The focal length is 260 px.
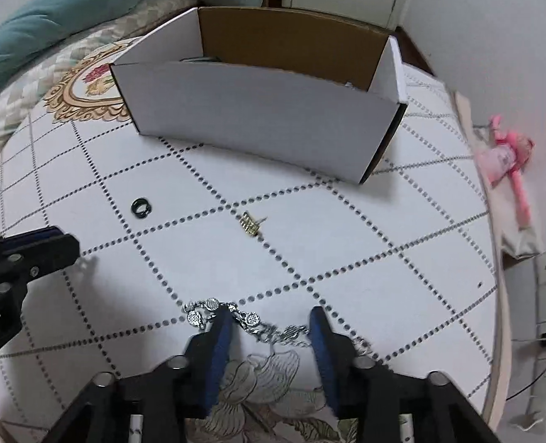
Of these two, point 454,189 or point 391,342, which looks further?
point 454,189

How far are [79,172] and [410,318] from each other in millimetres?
257

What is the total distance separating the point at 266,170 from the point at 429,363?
15.8 centimetres

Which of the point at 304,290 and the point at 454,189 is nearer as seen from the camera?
the point at 304,290

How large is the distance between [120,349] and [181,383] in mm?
73

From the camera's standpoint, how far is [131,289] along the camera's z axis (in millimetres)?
126

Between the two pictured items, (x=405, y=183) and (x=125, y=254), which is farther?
(x=405, y=183)

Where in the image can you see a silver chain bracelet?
(247, 319)

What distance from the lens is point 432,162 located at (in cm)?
18.5

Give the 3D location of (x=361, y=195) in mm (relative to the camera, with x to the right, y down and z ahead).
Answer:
(57, -18, 162)

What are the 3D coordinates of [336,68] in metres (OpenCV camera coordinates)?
(0.057, -0.140, 0.200)

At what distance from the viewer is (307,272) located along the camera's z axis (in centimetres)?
13.6

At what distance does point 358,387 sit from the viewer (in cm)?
6.5

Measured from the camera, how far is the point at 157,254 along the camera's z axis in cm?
13.7

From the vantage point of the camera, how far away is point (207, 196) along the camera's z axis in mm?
155

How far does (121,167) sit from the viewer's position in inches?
6.50

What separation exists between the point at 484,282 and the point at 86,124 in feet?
1.213

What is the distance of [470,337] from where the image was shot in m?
0.120
